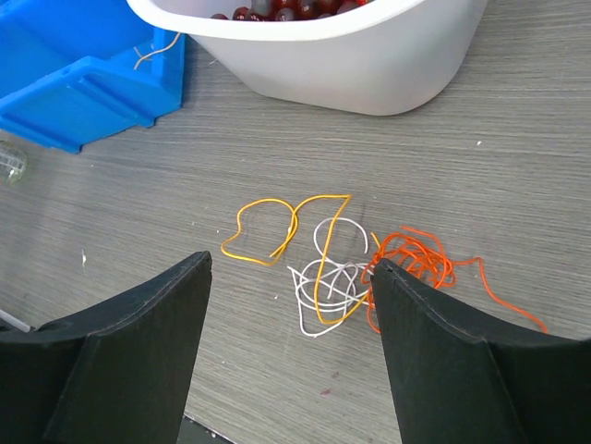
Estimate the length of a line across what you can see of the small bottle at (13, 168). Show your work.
Physical size ≈ 5.7 cm
Endpoints: (13, 143), (13, 182)
Apparent size = 182 − 143 = 39 px
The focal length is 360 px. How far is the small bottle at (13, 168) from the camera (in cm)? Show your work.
Depth = focal length × physical size ÷ apparent size = 360 × 5.7 ÷ 39 = 52.6 cm
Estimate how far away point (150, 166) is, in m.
0.428
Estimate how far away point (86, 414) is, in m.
0.067
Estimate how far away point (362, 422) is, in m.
0.268
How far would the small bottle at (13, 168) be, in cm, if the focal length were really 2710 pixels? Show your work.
Depth = focal length × physical size ÷ apparent size = 2710 × 5.7 ÷ 39 = 396.1 cm
